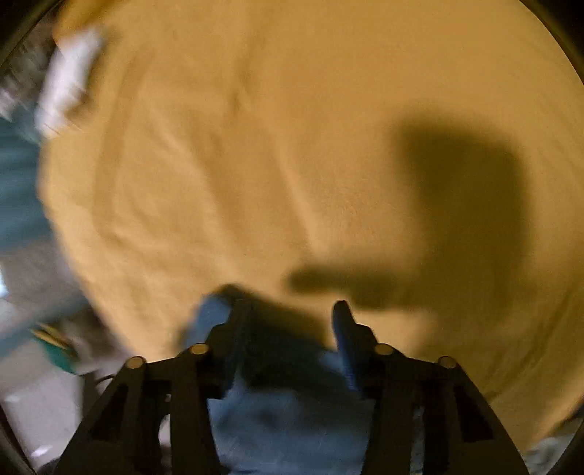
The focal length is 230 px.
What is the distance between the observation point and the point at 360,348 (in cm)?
7.3

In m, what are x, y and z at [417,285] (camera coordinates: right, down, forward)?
(0.077, 0.023, 0.116)

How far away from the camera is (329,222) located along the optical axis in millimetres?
121

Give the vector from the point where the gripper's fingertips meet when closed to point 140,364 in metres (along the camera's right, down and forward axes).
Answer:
(-0.050, 0.003, -0.072)

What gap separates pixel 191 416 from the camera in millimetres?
41

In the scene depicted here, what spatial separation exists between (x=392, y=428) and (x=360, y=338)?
43 millimetres

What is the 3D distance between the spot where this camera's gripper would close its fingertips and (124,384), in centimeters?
9.7

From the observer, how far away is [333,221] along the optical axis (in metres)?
0.120

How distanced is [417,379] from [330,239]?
0.283ft

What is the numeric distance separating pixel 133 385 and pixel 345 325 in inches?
3.23

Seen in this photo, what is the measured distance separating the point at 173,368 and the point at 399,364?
2.87 inches

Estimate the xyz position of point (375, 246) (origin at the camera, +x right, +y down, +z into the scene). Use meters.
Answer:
(0.049, 0.000, 0.117)

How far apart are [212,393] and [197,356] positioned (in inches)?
0.53

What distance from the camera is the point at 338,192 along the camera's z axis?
0.114 metres

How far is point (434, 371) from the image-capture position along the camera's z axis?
0.053m

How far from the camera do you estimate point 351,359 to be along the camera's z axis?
70 mm

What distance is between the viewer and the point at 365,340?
0.253ft

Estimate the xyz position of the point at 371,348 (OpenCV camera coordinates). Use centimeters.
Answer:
(3.1, 3.7, 7.2)

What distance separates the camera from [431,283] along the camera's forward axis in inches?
4.43

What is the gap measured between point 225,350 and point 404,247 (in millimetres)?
101
